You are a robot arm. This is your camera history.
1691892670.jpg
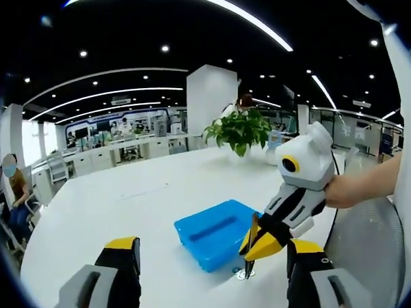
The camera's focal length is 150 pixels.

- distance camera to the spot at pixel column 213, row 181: 0.61 m
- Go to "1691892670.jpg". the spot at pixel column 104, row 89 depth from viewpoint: 3.40 m
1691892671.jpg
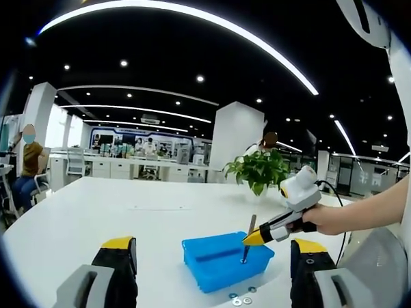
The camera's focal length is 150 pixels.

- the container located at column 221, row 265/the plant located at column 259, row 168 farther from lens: the plant
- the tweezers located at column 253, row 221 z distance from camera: 0.26 m
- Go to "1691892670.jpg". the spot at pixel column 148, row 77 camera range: 3.63 m
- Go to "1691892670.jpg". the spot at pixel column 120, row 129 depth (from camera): 4.46 m
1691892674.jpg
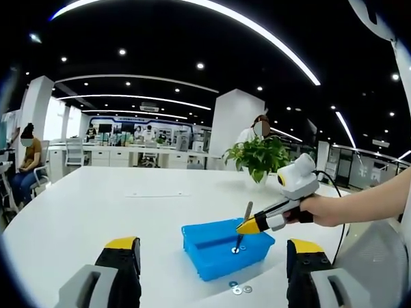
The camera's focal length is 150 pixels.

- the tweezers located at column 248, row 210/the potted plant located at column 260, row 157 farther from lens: the potted plant
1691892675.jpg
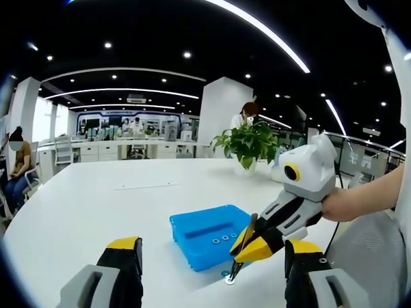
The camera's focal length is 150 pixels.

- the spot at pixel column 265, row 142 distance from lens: 0.72 m
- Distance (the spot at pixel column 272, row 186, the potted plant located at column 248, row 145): 0.25 m
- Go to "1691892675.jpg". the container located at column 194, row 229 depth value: 0.29 m
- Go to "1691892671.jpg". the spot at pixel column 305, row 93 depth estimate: 2.33 m
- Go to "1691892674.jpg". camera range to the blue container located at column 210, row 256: 0.24 m
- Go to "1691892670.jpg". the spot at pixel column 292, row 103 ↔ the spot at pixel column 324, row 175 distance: 2.04 m
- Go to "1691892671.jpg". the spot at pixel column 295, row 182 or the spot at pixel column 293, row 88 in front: the spot at pixel column 295, row 182
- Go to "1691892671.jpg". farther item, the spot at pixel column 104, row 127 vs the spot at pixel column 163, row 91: the spot at pixel column 104, row 127
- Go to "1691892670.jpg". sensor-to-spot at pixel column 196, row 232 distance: 0.29 m
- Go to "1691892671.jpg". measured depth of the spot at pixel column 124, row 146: 4.66 m
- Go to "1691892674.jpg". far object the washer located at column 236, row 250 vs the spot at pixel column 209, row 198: the spot at pixel column 209, row 198
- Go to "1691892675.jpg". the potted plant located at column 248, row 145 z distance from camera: 0.70 m
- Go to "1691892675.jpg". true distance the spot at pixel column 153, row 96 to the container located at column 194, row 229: 5.36 m
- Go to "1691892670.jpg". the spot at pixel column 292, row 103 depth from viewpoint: 1.69 m
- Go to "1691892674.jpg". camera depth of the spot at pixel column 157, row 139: 4.97 m
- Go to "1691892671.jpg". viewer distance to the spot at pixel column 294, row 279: 0.05 m
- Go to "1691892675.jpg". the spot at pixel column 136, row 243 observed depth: 0.08 m
